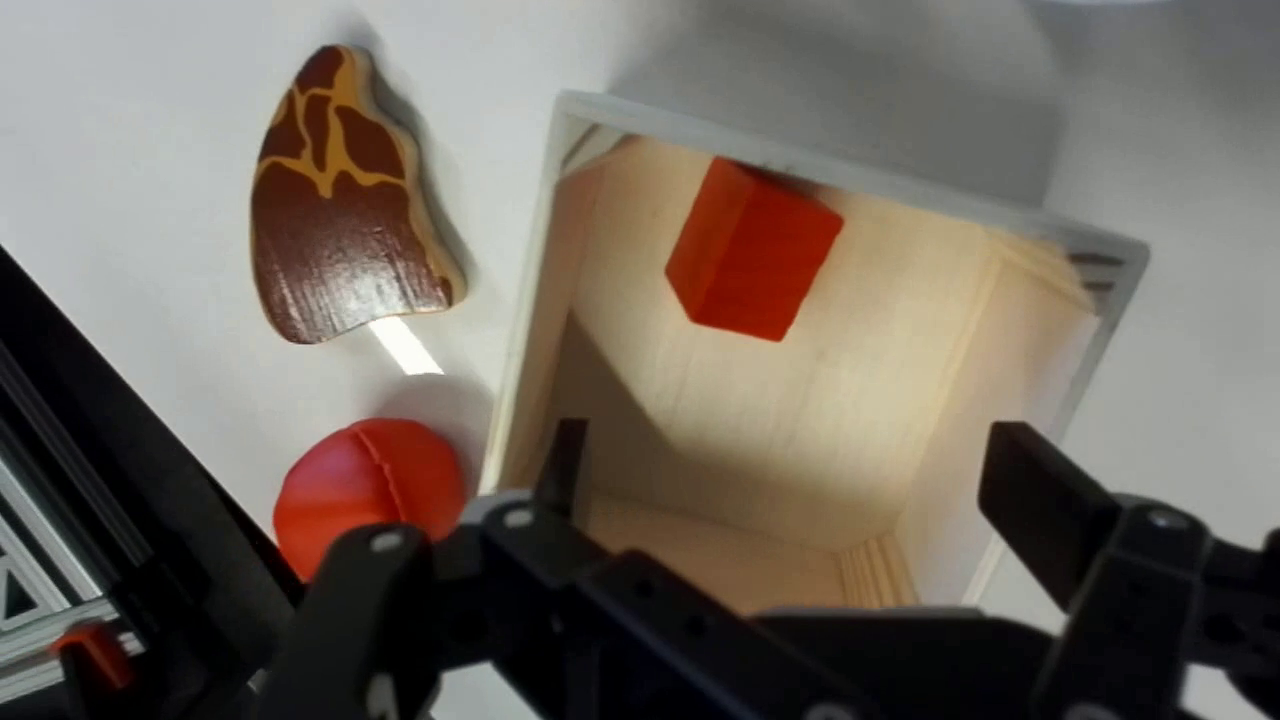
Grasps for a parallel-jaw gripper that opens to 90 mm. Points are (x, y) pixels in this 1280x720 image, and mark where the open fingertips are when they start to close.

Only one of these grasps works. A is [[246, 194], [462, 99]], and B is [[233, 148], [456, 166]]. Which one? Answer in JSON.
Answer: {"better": "B", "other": "slips"}

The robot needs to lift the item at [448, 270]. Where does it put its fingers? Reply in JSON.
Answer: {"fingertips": [[278, 62], [417, 332]]}

